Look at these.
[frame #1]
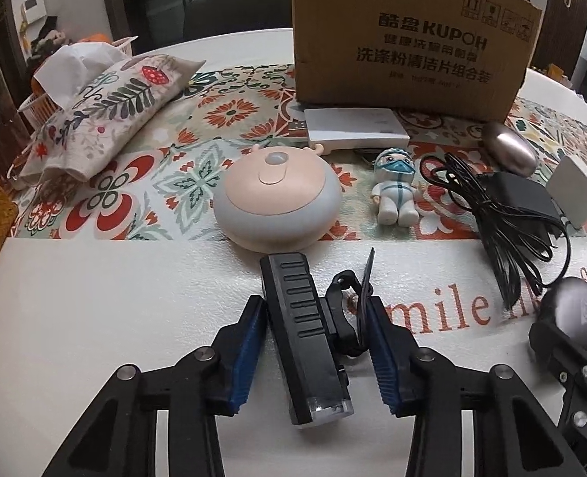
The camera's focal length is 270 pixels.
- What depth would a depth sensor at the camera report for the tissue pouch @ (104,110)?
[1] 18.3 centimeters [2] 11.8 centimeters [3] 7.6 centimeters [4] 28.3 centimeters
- [1] 18.3 centimeters
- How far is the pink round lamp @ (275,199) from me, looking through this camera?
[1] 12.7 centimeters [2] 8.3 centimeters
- [1] 12.7 centimeters
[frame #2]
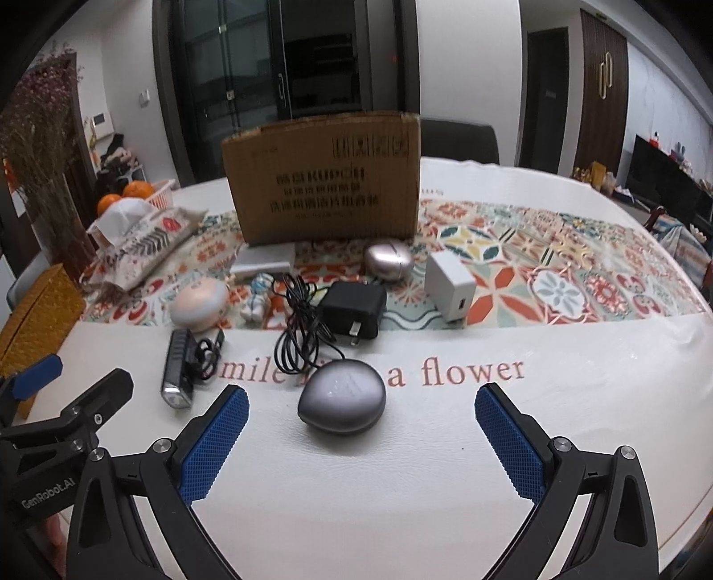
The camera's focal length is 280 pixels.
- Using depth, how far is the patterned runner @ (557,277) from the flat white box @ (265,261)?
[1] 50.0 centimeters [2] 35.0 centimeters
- [2] 35.0 centimeters
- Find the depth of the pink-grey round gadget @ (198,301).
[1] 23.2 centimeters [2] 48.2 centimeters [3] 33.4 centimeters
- [1] 23.2 centimeters
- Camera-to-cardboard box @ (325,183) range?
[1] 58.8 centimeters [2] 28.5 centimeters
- [2] 28.5 centimeters
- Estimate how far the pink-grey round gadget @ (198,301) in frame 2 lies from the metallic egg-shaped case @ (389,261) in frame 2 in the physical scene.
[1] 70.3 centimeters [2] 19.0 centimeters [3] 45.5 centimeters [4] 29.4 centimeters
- [2] 19.0 centimeters
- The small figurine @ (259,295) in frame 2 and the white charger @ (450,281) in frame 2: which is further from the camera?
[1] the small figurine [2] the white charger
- [1] the small figurine
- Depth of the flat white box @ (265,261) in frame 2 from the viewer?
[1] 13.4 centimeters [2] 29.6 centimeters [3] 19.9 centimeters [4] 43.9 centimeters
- [2] 29.6 centimeters
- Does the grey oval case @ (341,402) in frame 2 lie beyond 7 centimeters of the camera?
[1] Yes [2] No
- [1] Yes
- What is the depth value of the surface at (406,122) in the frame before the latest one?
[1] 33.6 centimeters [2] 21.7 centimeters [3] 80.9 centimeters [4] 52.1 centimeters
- [2] 21.7 centimeters
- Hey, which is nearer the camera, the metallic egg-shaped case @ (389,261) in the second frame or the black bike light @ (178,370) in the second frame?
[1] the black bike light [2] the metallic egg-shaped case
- [1] the black bike light
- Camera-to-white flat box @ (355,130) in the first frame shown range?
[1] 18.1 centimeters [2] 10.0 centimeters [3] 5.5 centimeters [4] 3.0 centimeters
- [1] 18.1 centimeters
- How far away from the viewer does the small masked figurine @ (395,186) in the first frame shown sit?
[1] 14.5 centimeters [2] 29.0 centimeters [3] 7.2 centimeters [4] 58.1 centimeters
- [1] 14.5 centimeters
